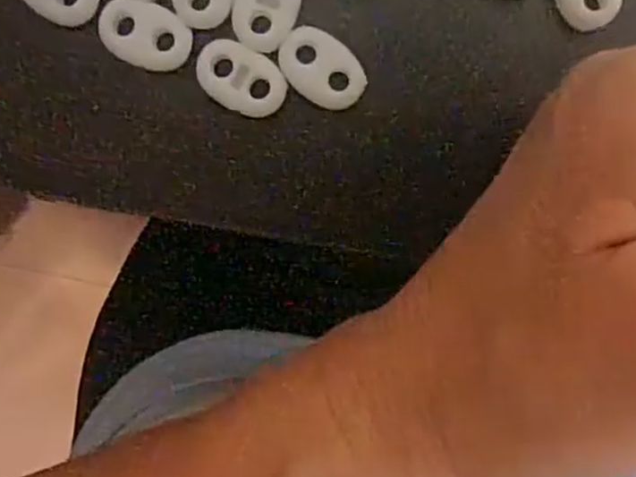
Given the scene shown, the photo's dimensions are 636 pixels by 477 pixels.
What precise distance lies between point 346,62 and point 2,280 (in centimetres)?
80.2

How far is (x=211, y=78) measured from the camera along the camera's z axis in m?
0.170

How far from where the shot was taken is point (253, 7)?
169mm

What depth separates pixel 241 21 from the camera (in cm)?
17.0

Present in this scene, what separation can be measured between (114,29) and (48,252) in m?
0.809

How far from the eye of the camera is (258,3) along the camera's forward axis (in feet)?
0.554

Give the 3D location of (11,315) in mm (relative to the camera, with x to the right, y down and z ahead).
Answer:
(-381, 96, 888)

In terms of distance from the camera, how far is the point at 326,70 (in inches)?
6.76

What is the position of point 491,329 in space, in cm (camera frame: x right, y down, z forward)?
(5.4, 2.8, 21.8)

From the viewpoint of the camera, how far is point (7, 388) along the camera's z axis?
2.940 feet

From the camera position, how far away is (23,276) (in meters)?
0.890

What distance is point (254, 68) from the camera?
17.0cm

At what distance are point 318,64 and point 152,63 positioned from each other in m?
0.040

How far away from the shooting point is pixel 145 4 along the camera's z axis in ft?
0.560

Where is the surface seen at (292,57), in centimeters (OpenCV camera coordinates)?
(-0.6, -4.4, 17.1)
